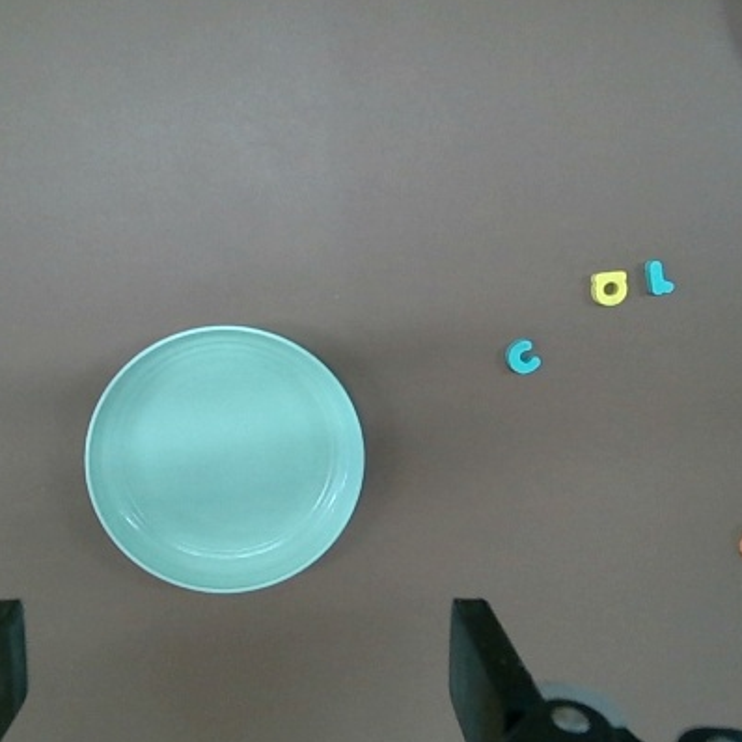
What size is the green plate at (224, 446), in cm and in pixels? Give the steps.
Physical span ~ 19.7 cm
Opposite edges: (86, 459), (362, 459)
Span in pixels = 362 - 86 = 276 px
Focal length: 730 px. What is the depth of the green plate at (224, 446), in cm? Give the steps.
Depth = focal length * physical span / span in pixels = 730 * 19.7 / 276 = 52.1 cm
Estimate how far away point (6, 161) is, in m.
0.498
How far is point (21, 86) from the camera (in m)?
0.492
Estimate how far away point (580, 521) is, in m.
0.563
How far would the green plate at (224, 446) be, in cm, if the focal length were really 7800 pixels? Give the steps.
Depth = focal length * physical span / span in pixels = 7800 * 19.7 / 276 = 556.7 cm
